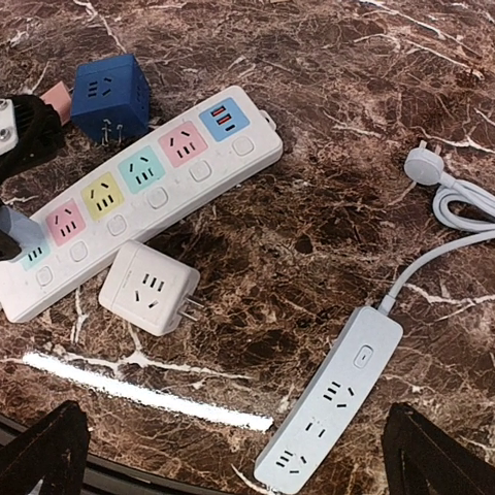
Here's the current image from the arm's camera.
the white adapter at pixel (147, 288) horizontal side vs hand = left
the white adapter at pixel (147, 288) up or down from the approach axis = down
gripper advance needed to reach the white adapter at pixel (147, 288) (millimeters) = 150
